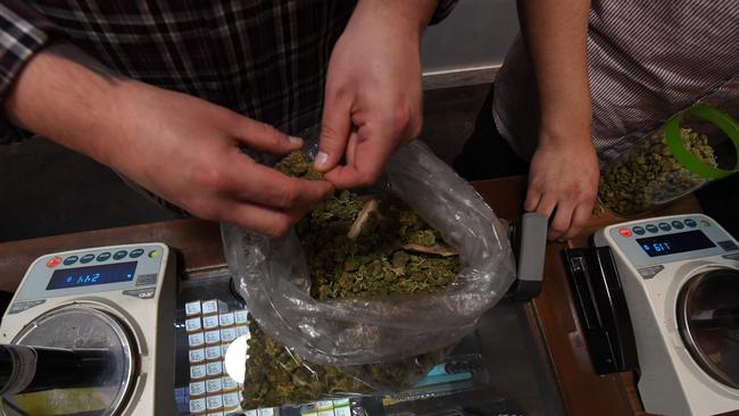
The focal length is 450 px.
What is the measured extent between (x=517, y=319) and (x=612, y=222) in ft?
0.84

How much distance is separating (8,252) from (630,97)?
44.4 inches

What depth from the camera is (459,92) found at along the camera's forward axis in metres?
1.88

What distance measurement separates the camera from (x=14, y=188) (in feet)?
5.20

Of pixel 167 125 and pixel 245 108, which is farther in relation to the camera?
pixel 245 108

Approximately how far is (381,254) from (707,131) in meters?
0.58

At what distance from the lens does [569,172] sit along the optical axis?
74 centimetres

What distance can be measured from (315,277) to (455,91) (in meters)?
1.41

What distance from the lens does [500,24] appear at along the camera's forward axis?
1637 millimetres

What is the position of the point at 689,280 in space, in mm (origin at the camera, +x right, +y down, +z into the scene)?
(458, 103, 639)

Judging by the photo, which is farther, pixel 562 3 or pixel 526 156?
pixel 526 156

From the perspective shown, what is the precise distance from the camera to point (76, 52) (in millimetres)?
458

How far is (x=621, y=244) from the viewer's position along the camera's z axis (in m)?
0.68

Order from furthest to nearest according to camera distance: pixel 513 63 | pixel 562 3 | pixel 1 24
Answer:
pixel 513 63, pixel 562 3, pixel 1 24

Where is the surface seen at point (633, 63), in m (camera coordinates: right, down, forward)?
(0.48, -0.27, 0.82)

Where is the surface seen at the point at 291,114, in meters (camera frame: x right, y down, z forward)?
(-0.14, -0.17, 0.82)

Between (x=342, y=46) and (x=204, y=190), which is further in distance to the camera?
(x=342, y=46)

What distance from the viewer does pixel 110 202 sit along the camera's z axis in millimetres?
1582

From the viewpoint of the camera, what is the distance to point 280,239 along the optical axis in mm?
640

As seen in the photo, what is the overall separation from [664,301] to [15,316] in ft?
2.92

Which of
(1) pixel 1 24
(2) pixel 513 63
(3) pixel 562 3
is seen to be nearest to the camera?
(1) pixel 1 24

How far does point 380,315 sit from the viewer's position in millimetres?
598

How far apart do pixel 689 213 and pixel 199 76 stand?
2.75 feet
